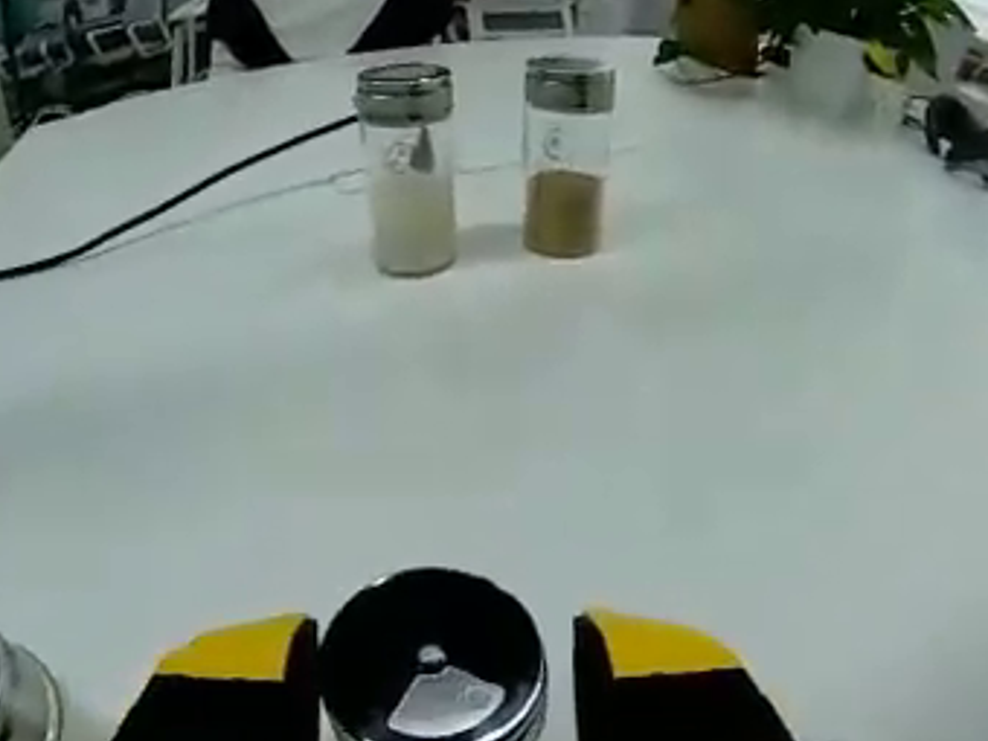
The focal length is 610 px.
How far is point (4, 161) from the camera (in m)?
0.694
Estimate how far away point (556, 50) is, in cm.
96.6
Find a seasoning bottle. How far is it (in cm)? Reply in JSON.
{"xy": [405, 97], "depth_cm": 30.9}
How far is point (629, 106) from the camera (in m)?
0.685
